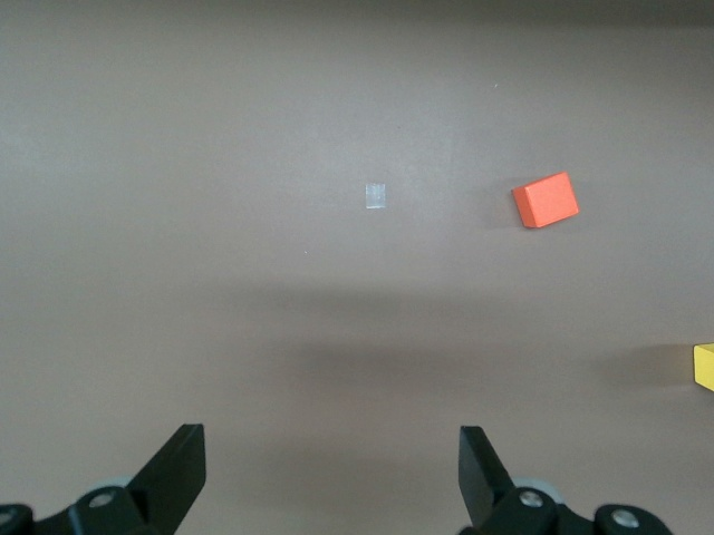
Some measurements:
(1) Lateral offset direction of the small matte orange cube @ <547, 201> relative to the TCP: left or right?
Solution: right
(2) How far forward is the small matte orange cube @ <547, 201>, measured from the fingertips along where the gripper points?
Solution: about 32.9 centimetres
